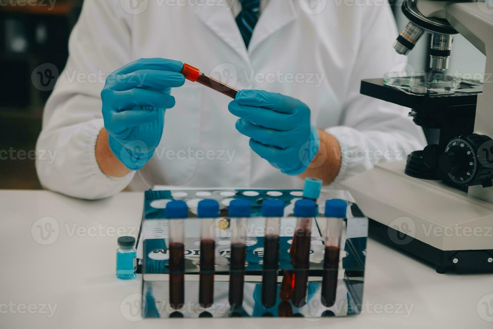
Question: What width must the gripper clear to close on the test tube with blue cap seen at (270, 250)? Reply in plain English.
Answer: In reality, the test tube with blue cap seen at (270, 250) is 14 mm wide.

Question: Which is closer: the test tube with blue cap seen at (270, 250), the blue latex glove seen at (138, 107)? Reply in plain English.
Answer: Between the blue latex glove seen at (138, 107) and the test tube with blue cap seen at (270, 250), the nearer to the camera turns out to be the test tube with blue cap.

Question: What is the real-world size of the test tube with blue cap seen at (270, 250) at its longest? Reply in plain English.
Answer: In the real world, the longest dimension of the test tube with blue cap seen at (270, 250) is about 102 mm.

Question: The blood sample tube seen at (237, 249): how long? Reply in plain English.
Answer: The real-world length of the blood sample tube seen at (237, 249) comes to approximately 102 mm.

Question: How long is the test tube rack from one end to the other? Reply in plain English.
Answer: Physically, the test tube rack is about 217 mm in length.

